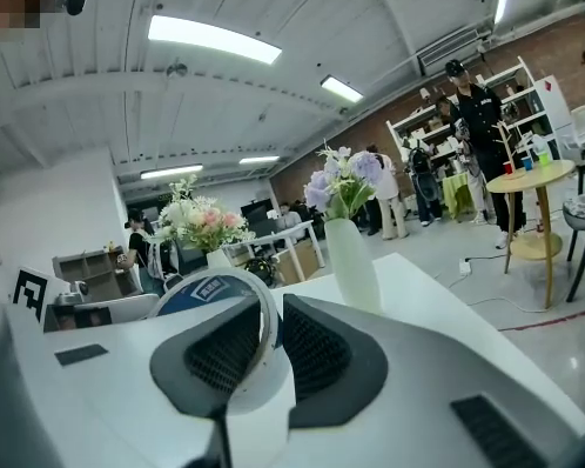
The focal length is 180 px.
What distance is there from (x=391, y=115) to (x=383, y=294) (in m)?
4.357

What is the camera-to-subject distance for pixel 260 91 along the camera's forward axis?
204.2 centimetres

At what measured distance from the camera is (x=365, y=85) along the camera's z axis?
275.1cm

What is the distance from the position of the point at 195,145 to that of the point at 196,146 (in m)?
0.061

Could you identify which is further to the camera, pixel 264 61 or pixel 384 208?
pixel 384 208

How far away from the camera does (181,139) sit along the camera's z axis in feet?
8.104

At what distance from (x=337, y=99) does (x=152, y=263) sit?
4201 millimetres

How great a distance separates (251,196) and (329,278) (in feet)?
15.044

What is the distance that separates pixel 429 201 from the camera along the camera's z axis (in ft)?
8.443

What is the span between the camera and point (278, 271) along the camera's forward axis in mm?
2353

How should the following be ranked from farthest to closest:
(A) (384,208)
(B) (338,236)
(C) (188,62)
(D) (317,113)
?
1. (D) (317,113)
2. (A) (384,208)
3. (C) (188,62)
4. (B) (338,236)

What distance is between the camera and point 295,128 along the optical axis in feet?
12.504

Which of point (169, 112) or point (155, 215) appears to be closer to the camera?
point (169, 112)

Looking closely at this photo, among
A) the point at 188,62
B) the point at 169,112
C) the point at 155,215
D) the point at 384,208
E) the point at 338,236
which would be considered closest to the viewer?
the point at 338,236

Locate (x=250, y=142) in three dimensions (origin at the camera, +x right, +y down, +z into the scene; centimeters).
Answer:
(-94.6, -211.1, 369.9)

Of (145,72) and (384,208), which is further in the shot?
(384,208)

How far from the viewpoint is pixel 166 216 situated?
0.433 metres

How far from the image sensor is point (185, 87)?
4.330ft

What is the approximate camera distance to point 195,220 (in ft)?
1.327

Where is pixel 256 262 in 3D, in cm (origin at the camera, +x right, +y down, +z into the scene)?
(-56.7, 47.0, 281.4)

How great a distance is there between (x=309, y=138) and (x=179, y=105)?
3550 mm

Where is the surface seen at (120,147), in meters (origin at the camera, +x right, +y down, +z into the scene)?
(-2.694, -1.288, 1.821)

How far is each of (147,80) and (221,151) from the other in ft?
8.395
